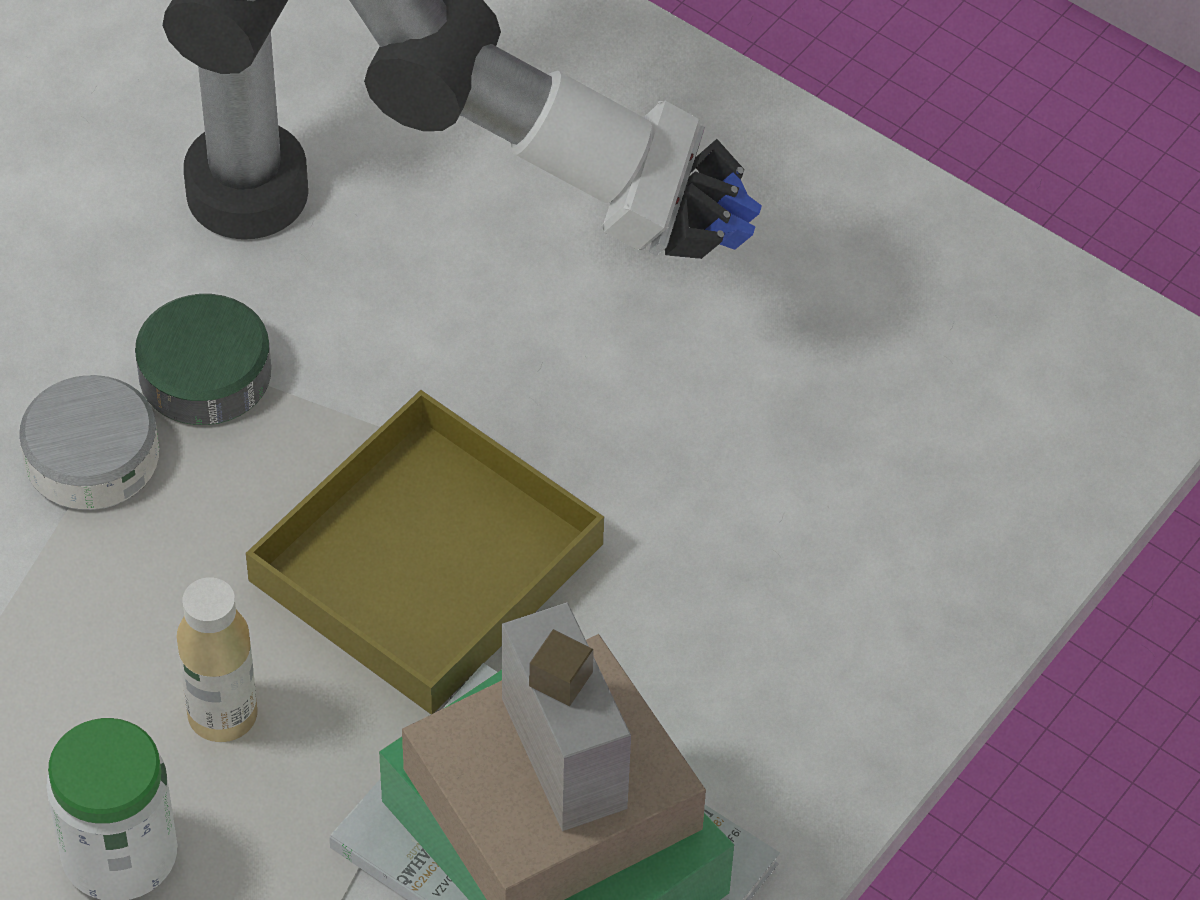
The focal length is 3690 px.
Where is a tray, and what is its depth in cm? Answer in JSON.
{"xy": [425, 550], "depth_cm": 229.2}
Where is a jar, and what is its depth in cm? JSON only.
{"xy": [111, 809], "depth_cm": 206.5}
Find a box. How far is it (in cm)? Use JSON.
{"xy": [515, 810], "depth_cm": 205.2}
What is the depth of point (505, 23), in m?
2.55
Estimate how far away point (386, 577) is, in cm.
228.0
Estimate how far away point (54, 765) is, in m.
2.08
